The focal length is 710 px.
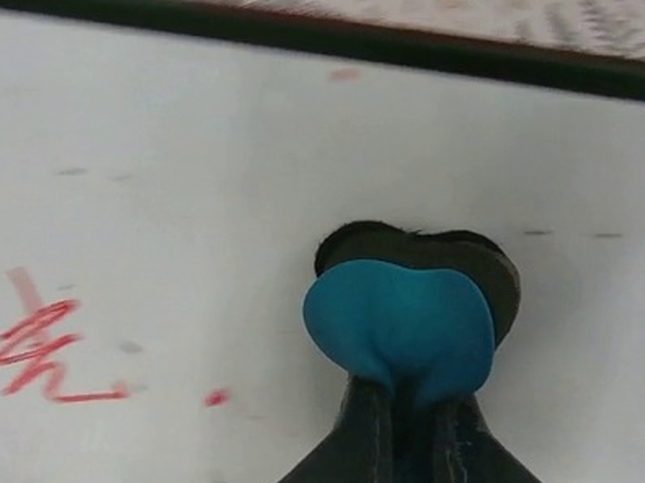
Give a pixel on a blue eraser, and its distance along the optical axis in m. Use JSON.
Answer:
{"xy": [397, 327], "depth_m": 0.119}

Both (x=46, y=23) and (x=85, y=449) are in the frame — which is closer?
(x=46, y=23)

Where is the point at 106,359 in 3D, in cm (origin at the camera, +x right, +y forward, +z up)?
(-5.1, 17.9, -2.9)

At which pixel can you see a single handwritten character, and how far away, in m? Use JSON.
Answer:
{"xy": [49, 353], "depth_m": 0.183}

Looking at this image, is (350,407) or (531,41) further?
(531,41)

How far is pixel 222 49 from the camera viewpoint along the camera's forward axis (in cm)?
12.6

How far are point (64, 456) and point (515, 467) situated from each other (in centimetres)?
15.7

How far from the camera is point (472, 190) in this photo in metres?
0.13

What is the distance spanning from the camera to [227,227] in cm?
14.6

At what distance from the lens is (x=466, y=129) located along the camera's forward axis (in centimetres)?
12.1

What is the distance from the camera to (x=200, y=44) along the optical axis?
0.415 feet

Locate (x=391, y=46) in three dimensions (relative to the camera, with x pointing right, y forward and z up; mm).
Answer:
(12, 119, 32)

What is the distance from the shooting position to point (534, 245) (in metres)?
0.13

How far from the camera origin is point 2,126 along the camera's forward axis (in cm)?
14.8

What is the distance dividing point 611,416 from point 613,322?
0.03 metres

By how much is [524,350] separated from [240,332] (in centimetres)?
6.3

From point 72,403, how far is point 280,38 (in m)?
0.12

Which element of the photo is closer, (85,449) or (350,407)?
(350,407)

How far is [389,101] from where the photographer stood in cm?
12.2
